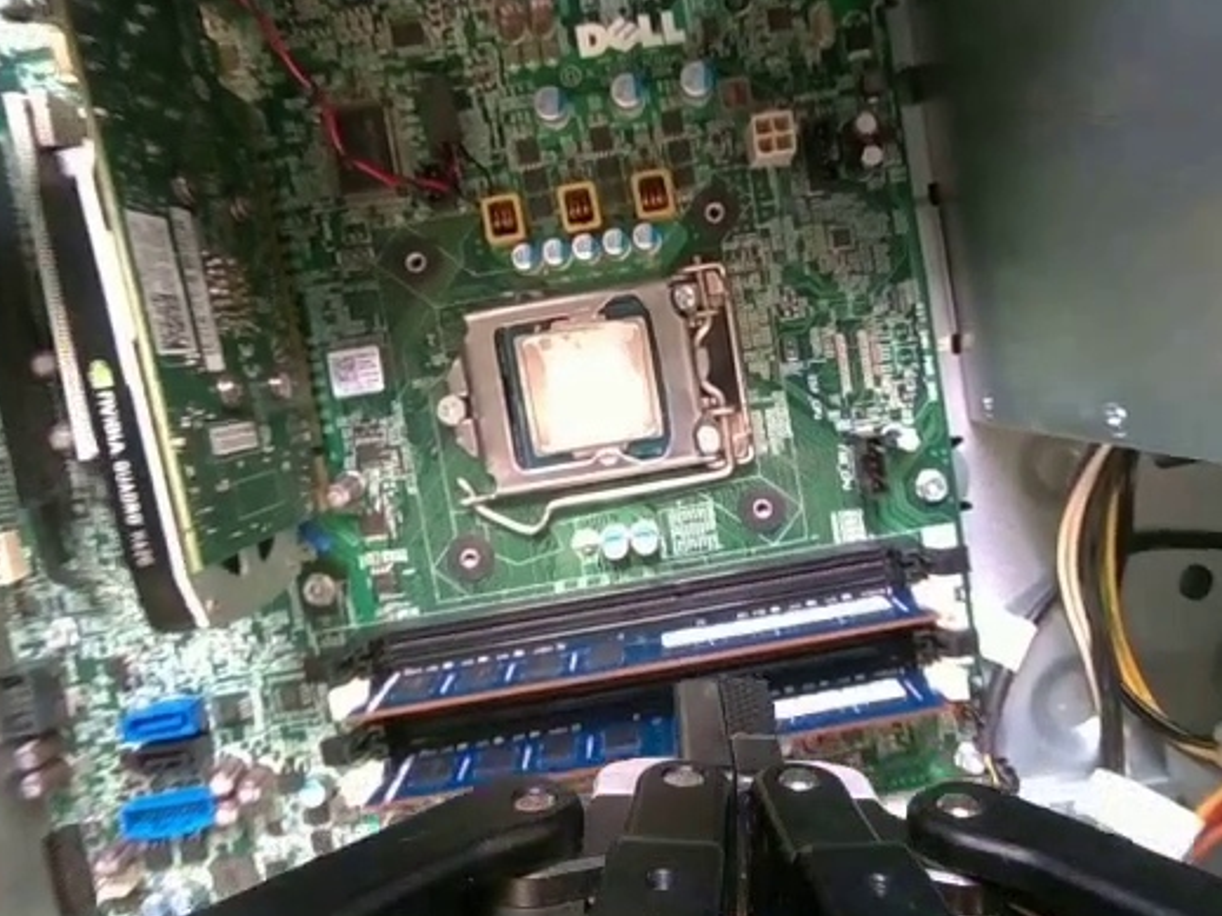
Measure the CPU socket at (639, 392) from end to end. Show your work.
Physical size ≈ 7.3 cm
Edges: (455, 433), (740, 371)
Size in the image = √((740 − 455)² + (433 − 371)²) = 292 px
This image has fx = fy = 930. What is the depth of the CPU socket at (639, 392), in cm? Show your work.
Depth = focal length × physical size ÷ size in the image = 930 × 7.3 ÷ 292 = 23.2 cm
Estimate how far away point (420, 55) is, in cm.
22.8
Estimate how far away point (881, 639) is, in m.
0.222
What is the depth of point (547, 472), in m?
0.232
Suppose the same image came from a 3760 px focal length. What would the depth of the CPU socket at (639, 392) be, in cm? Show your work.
Depth = focal length × physical size ÷ size in the image = 3760 × 7.3 ÷ 292 = 94.0 cm
